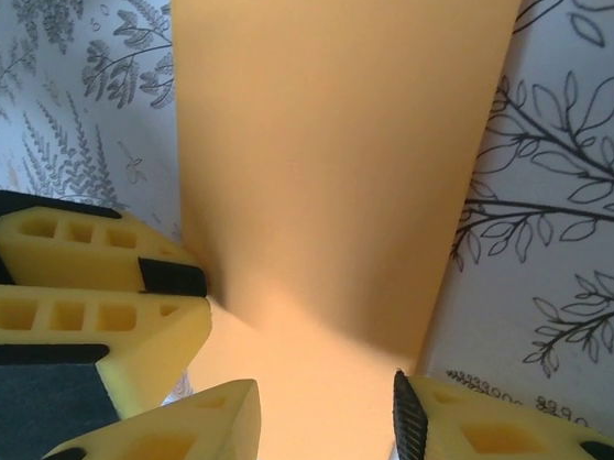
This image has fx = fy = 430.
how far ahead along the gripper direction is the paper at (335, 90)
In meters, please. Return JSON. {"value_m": 0.028}
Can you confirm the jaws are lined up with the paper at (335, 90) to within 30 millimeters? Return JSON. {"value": false}
